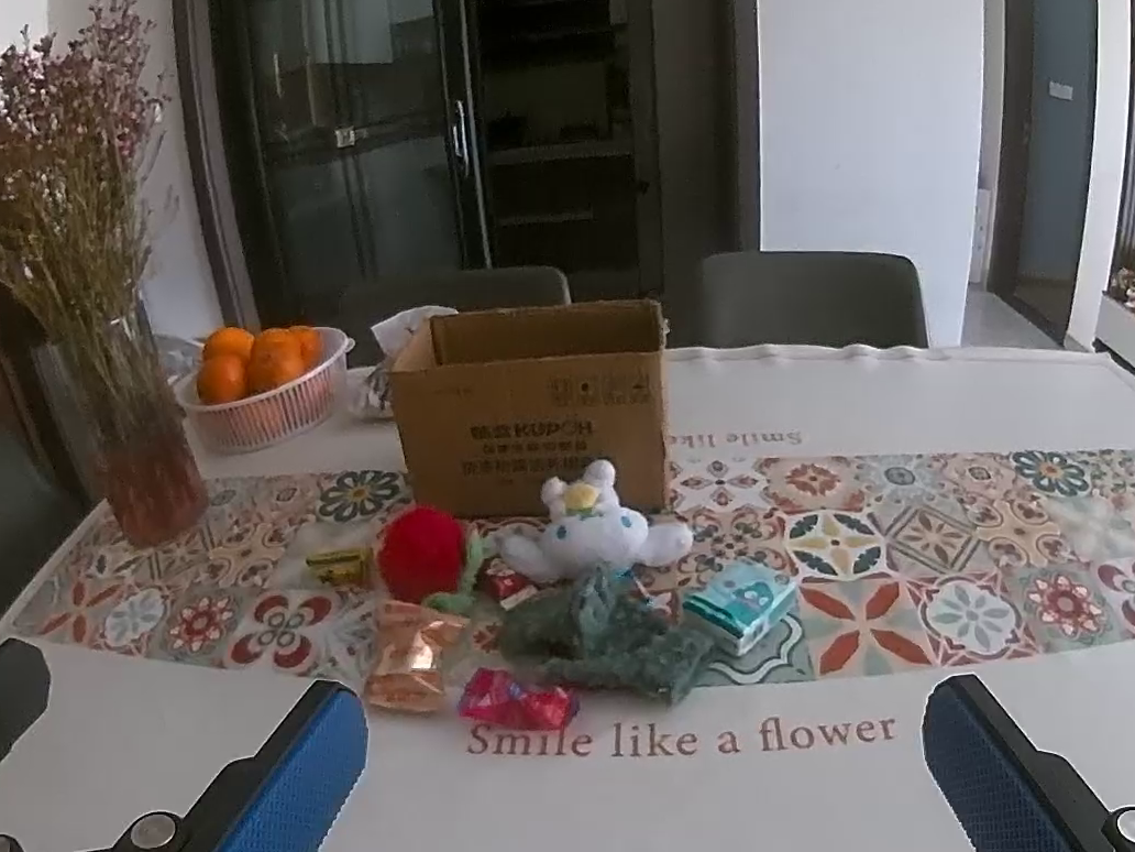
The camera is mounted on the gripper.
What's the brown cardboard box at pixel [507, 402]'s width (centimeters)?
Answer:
23.1 cm.
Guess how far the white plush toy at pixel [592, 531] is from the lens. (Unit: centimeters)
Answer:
51.5 cm.
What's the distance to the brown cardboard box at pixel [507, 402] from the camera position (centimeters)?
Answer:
54.7 cm.
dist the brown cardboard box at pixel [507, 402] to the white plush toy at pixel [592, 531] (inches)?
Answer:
5.1 in.
